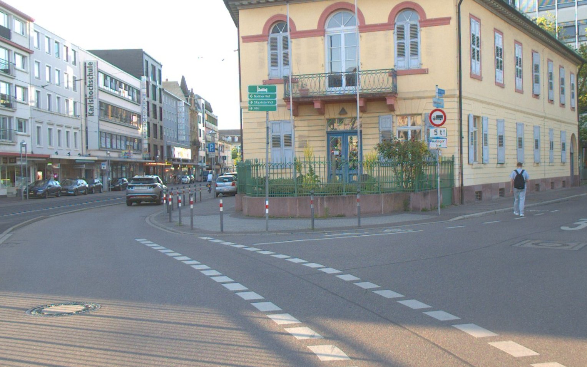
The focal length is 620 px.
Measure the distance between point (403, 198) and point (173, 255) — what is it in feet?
40.2

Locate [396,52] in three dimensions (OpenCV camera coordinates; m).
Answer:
(4.31, -5.25, 25.86)

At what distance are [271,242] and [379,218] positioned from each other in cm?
615

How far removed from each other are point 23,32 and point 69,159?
13691mm

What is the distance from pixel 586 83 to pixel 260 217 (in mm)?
37993

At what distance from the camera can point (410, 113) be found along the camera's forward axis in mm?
25831

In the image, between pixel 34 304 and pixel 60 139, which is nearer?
pixel 34 304

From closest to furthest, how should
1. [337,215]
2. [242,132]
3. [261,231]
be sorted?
[261,231]
[337,215]
[242,132]

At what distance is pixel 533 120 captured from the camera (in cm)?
3534

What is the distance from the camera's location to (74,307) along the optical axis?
700 centimetres

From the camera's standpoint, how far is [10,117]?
56.0 meters

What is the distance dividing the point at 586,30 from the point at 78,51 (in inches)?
2105

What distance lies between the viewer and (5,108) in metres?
54.6

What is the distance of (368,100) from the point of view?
2625 centimetres

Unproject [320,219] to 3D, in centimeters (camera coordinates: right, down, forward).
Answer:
(81, 104, 1874)

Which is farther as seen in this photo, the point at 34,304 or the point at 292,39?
the point at 292,39

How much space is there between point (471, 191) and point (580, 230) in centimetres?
1237

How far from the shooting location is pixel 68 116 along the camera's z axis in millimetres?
68524

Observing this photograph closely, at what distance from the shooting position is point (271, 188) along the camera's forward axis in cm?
2070

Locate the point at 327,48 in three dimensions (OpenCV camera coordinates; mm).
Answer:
(1479, -5617, 27001)

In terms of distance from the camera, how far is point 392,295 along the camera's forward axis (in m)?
7.66

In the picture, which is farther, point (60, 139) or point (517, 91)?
point (60, 139)

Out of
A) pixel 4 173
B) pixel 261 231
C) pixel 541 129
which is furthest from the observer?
pixel 4 173
